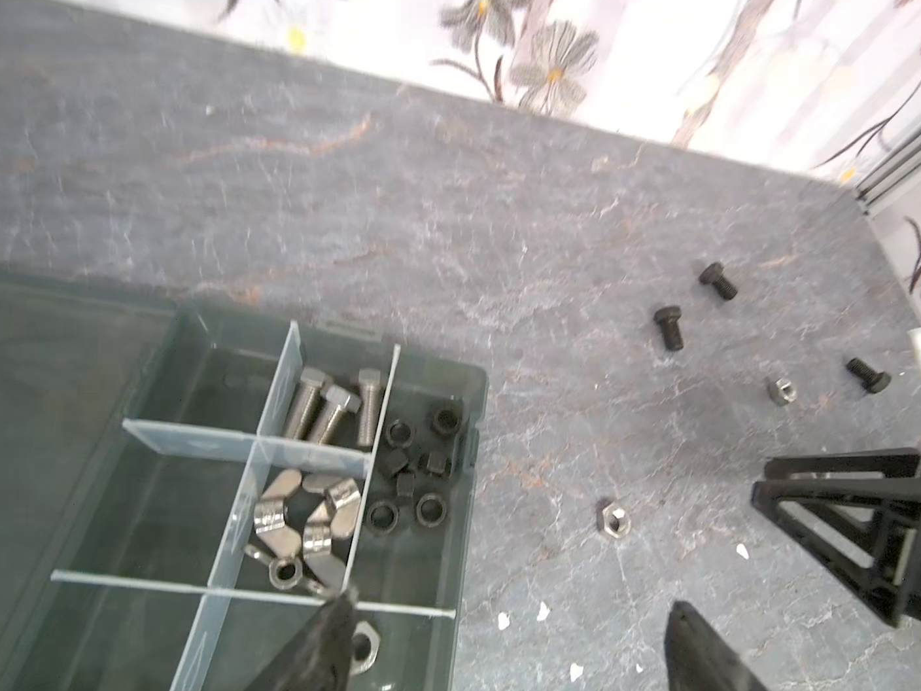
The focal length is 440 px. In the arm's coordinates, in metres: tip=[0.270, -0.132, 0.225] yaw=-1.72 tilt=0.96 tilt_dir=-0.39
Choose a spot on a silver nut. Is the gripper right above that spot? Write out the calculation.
Silver nut: pixel (366, 640)
Going straight down, the gripper lands at: (407, 609)
Error right in the image ≈ -0.017 m
Error up in the image ≈ -0.016 m
Image right, in the arm's axes = (cos(yaw), sin(yaw)) = (cos(-1.72), sin(-1.72)) = (-0.149, -0.989)
Image up, in the arm's axes = (-sin(yaw), cos(yaw)) = (0.989, -0.149)
Move = error right × image right + error up × image up = -0.017 × (-0.149, -0.989) + (-0.016) × (0.989, -0.149) = (-0.013, 0.019) m
New position = tip + move = (0.270, -0.132) + (-0.013, 0.019) = (0.257, -0.113) m
Length of the move = √((-0.013)² + 0.019²) = 0.023 m
Lined up (within 0.02 m)? 0.023 ≥ 0.02, so no
